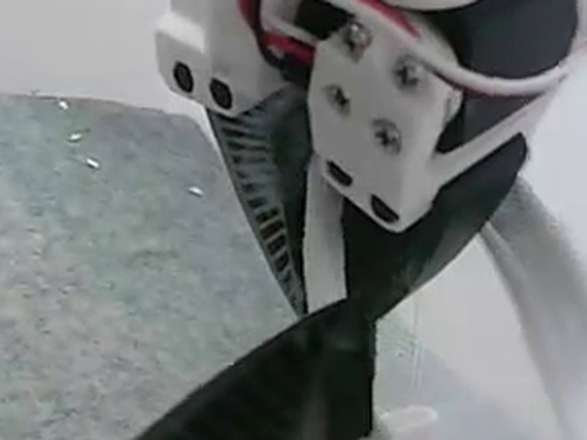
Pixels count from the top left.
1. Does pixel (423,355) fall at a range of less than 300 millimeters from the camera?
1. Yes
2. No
2
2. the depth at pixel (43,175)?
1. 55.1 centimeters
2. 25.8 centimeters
1
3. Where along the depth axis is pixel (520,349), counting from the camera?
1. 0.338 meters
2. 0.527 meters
2
